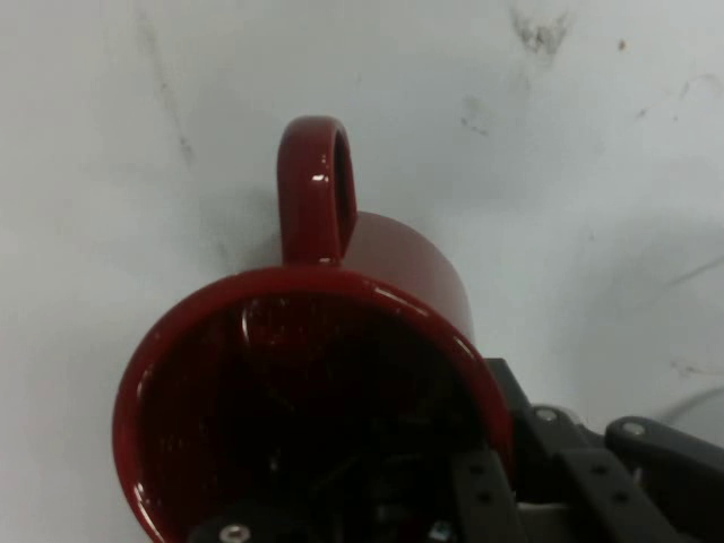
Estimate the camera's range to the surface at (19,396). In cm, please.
33.1 cm.
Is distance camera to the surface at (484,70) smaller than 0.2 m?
No.
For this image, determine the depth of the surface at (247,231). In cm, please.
29.2 cm.
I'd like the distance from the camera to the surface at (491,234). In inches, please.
10.8 in.
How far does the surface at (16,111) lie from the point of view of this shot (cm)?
30.1 cm.
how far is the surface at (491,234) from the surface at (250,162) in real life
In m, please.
0.104 m.
